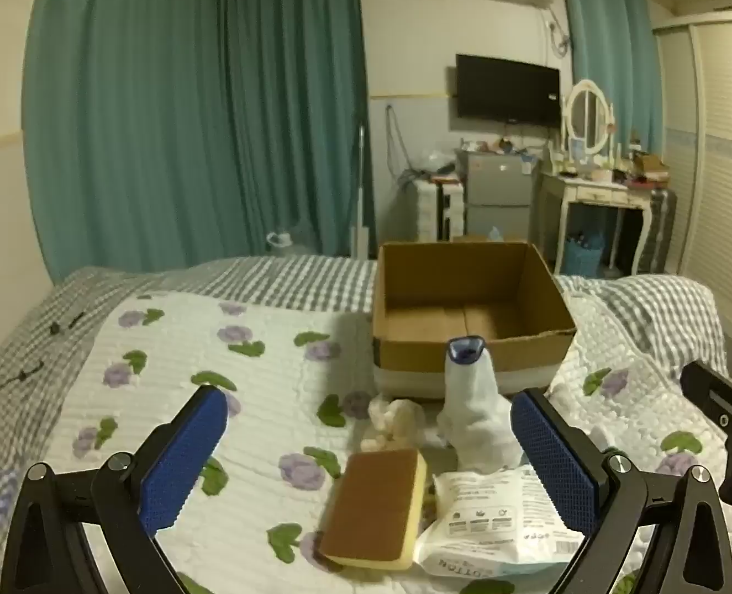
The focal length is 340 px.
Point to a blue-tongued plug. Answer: Not in this picture.
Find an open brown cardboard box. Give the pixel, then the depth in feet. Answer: x=421, y=356, 1.1ft
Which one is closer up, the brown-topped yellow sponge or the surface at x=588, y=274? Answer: brown-topped yellow sponge
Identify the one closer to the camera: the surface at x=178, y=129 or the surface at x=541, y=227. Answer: surface at x=178, y=129
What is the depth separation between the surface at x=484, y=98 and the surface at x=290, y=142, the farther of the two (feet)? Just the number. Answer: 0.9
